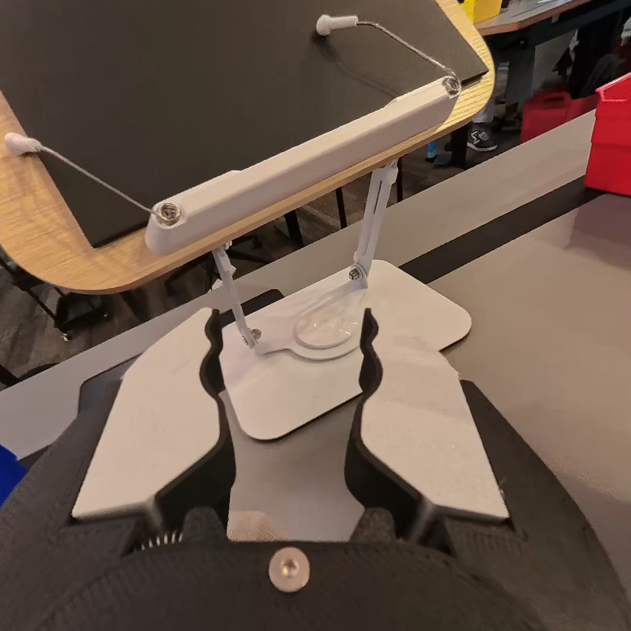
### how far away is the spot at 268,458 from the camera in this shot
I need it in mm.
244mm.

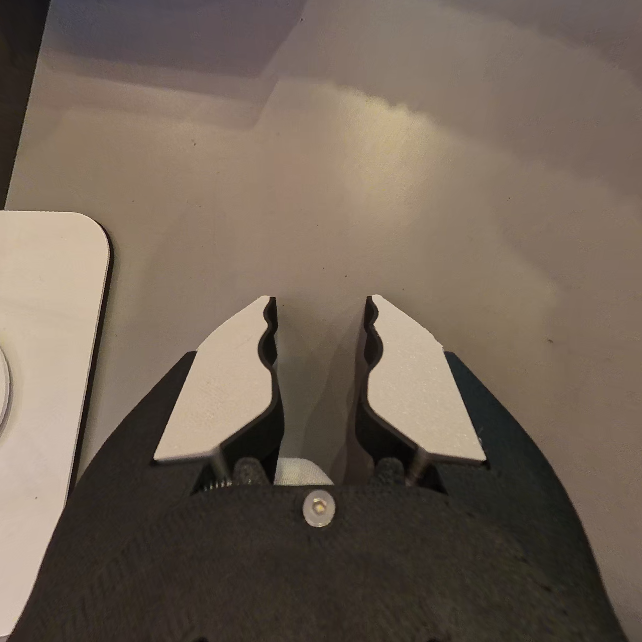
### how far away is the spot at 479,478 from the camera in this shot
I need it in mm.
57mm.

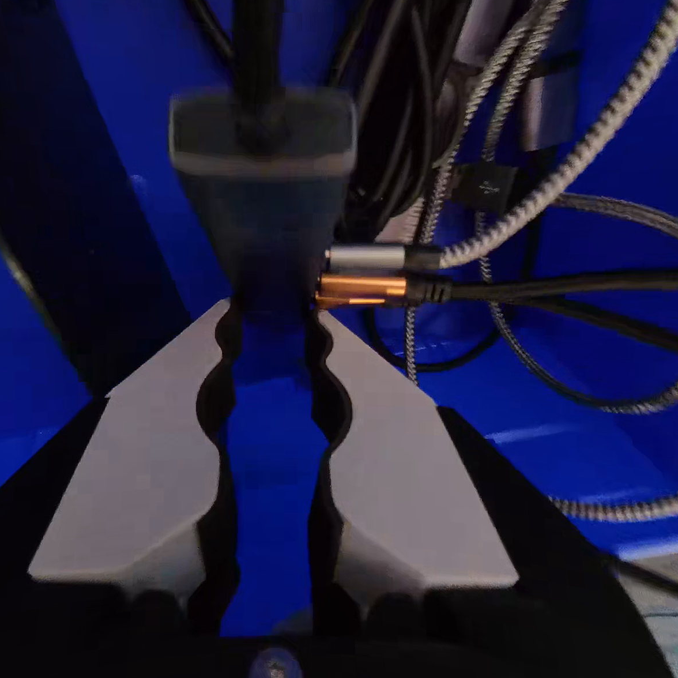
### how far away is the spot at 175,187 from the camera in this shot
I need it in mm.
145mm.

